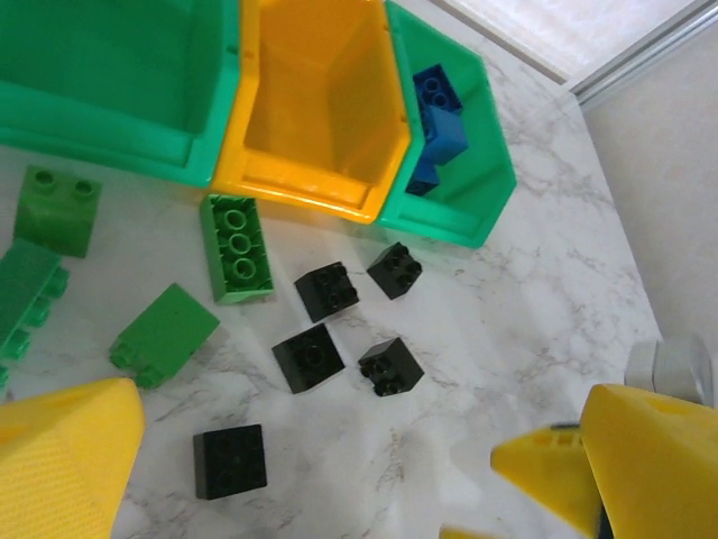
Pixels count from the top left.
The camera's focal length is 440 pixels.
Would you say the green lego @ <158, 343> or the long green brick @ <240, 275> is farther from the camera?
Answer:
long green brick
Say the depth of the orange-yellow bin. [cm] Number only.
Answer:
36.1
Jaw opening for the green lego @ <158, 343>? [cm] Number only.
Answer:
3.1
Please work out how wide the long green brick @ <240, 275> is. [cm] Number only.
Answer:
3.4
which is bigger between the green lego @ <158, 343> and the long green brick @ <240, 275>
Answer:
long green brick
